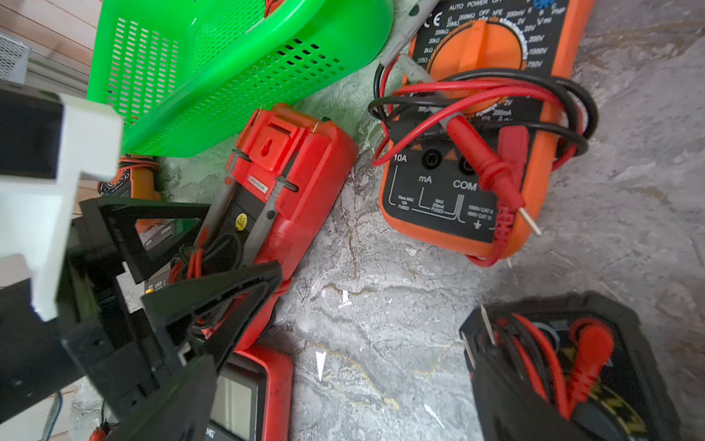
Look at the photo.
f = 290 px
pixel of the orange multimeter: column 489, row 43
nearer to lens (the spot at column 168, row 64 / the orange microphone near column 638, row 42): no orange microphone visible
